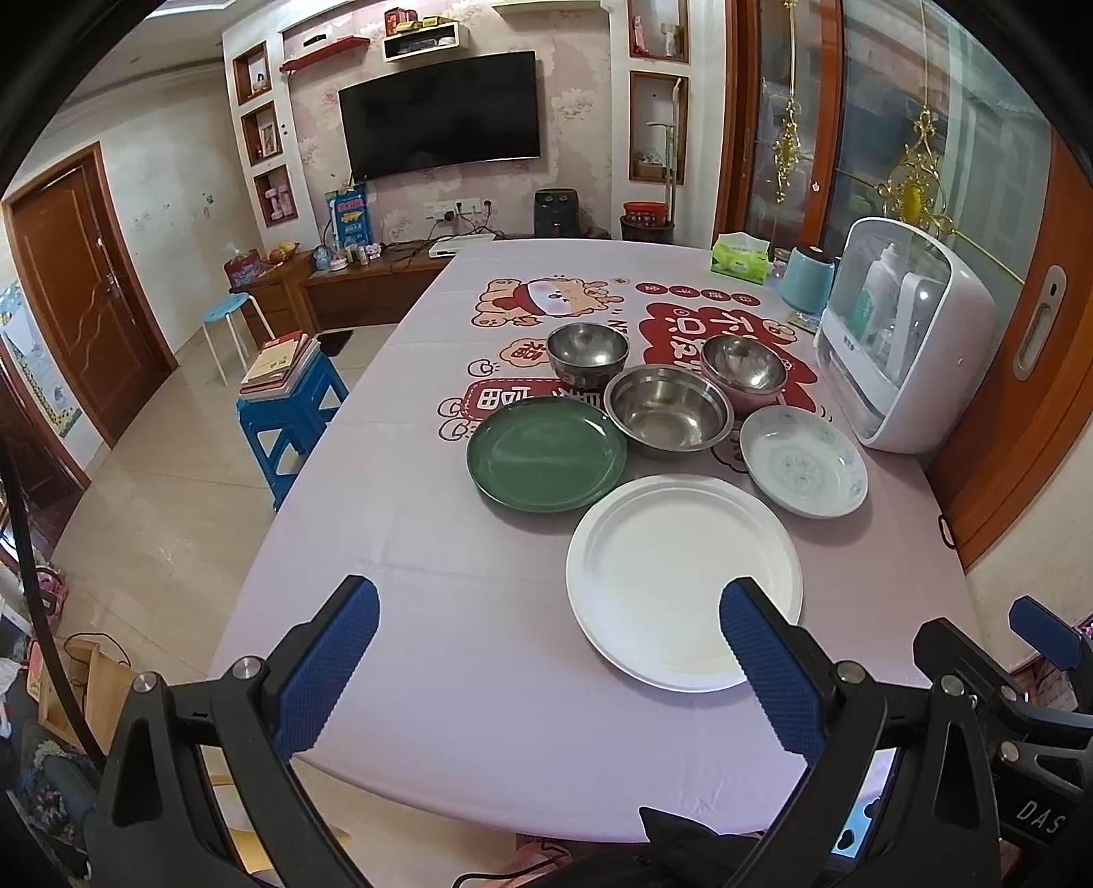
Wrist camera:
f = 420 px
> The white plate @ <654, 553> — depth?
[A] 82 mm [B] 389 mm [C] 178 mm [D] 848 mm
B
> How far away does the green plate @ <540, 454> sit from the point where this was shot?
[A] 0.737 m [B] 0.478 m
B
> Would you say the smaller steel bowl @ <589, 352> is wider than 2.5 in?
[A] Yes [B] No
A
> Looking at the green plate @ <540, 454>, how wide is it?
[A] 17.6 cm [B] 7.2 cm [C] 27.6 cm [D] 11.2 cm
A
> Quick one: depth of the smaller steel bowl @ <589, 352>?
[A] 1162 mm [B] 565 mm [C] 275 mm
B
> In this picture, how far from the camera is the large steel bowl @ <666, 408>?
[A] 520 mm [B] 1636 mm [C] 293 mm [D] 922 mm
A
